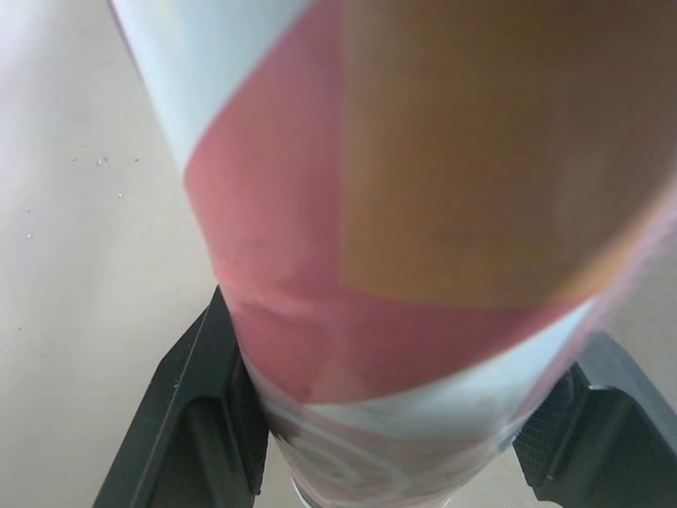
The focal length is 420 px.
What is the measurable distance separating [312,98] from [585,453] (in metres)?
0.064

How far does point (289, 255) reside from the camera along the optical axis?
5.4 centimetres

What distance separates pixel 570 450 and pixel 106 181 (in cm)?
15.4

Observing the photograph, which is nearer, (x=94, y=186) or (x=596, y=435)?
(x=596, y=435)

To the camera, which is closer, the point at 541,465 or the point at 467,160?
the point at 467,160

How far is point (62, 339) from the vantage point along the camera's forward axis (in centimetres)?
12.6

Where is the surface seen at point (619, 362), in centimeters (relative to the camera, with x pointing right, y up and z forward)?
(4.2, -1.7, 6.2)

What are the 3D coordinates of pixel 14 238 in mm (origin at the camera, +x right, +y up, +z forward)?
(-110, 5, 139)

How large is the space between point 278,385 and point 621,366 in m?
0.052

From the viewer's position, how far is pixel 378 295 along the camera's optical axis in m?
0.054

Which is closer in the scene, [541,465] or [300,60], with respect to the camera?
[300,60]

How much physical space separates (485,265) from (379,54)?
0.027 meters

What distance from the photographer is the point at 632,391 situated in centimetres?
5.9

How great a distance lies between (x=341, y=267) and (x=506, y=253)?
0.020 metres

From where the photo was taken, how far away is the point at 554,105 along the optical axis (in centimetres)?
4.2

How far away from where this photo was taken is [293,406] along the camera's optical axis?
6.2cm

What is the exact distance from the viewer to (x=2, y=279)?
0.437ft

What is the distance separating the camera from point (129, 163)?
147 mm

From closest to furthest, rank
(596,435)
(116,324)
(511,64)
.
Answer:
(511,64) < (596,435) < (116,324)

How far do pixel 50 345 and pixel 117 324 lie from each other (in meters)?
0.021

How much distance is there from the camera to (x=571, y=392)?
62 millimetres

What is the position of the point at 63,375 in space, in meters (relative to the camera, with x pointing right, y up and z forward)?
(-0.082, -0.036, 0.121)

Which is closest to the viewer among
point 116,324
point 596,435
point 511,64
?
point 511,64
